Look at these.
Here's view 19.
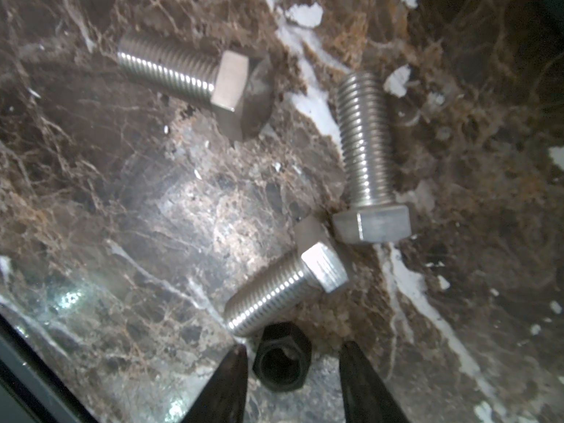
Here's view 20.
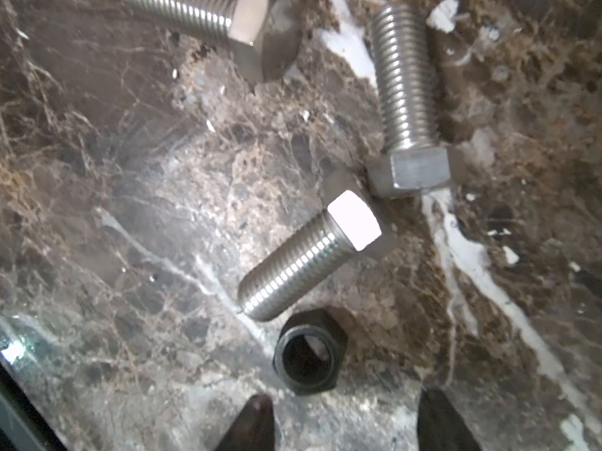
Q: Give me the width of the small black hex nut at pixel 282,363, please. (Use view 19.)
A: 0.8 inches
